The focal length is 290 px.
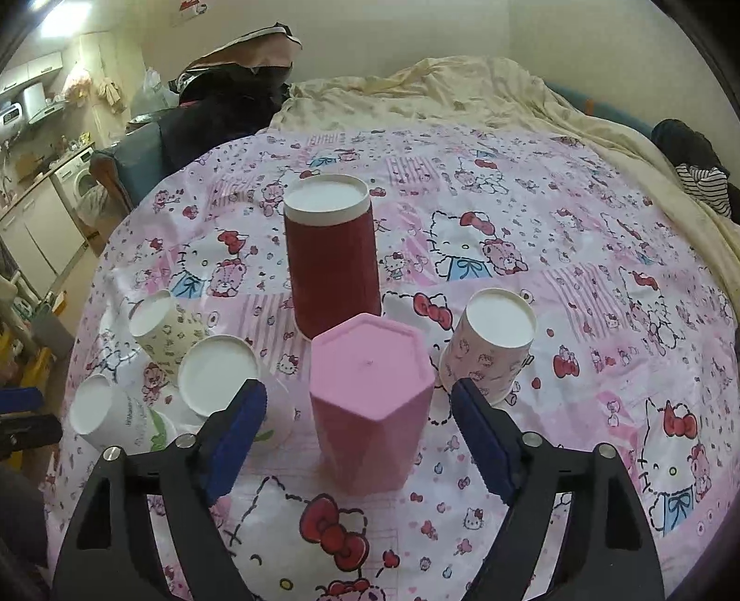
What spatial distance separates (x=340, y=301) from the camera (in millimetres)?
210

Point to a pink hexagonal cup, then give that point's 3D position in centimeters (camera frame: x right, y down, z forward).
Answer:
[370, 407], at (0.0, 3.6, 9.2)

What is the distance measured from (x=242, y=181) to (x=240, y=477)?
1.586ft

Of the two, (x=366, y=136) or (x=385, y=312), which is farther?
(x=366, y=136)

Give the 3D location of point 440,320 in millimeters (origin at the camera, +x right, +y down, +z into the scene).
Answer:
(66, 18, 259)

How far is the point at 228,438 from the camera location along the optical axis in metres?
0.074

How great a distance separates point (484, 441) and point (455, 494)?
0.381ft

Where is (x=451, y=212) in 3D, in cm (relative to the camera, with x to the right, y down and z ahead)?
(11.1, -12.0, 36.8)

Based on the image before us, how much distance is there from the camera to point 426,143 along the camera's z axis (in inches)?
21.64

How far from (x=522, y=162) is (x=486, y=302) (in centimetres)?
48.6

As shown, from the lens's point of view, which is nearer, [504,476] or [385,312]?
[504,476]

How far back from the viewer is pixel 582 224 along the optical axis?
0.340 meters

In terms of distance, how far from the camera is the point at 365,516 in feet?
0.481

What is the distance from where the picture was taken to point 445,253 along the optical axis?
0.316m

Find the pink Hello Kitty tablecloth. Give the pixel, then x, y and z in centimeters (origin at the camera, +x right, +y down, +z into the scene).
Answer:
(580,286), at (23.2, -1.6, 25.4)

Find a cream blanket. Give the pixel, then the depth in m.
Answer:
(463, 91), 0.950 m

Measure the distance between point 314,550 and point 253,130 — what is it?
1.136 meters

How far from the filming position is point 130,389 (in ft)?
0.660

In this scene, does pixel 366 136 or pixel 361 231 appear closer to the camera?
pixel 361 231

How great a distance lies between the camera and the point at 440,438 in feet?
0.617
